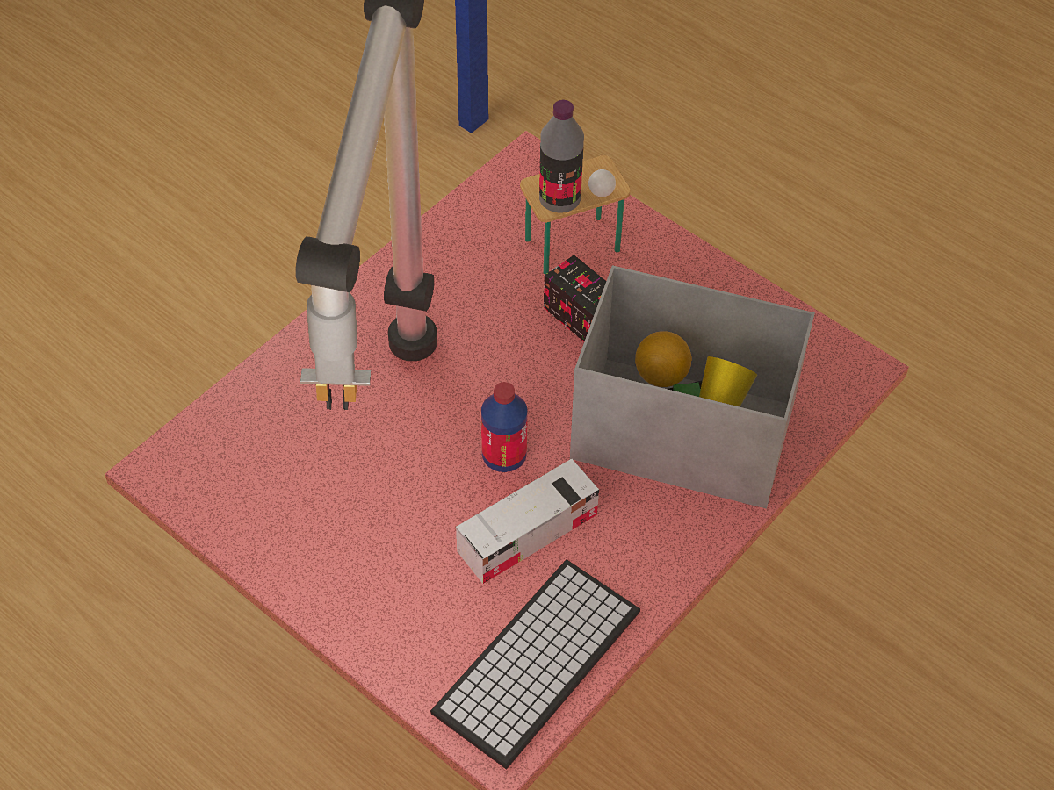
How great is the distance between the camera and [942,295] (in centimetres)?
369.2

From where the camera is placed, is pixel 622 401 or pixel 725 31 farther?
pixel 725 31

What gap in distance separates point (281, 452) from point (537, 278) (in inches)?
20.32

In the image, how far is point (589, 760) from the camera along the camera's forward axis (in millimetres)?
3029

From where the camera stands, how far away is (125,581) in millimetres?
3240

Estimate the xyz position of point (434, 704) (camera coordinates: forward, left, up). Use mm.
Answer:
(2275, 125, -418)

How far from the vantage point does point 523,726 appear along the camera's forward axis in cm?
223.9

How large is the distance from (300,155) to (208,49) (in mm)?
443

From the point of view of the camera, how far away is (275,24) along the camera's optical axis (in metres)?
4.199

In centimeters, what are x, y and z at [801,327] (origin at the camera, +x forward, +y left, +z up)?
(243.4, -39.7, 9.7)

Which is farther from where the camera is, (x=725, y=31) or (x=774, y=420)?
(x=725, y=31)

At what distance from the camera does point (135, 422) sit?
3465 millimetres

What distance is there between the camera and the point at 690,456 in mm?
2421

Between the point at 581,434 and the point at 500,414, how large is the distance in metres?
0.132

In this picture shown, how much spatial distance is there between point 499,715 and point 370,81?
848 mm

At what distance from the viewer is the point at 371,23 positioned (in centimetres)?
210.2

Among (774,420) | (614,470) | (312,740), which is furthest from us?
(312,740)
